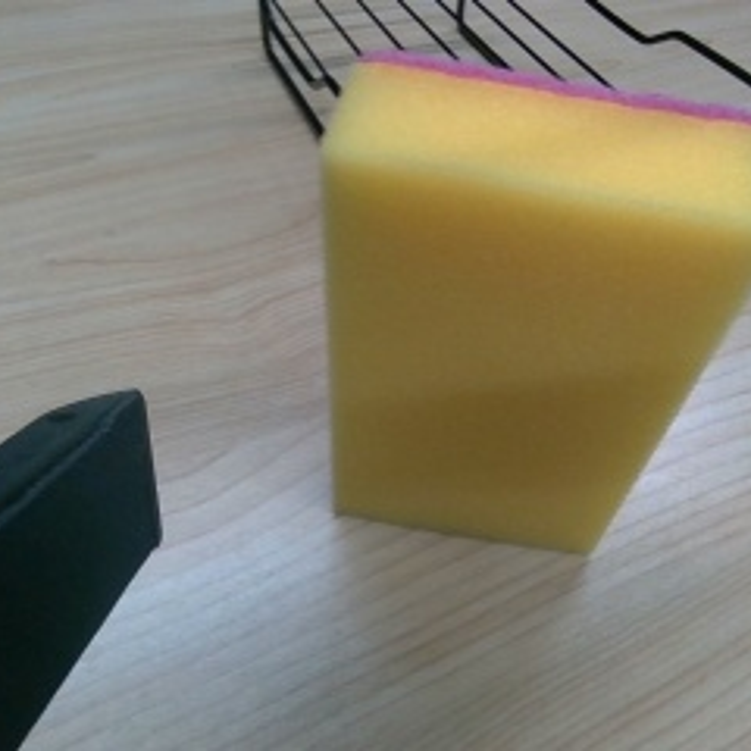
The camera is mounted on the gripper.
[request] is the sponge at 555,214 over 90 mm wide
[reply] nope
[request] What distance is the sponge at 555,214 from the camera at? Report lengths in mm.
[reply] 101 mm
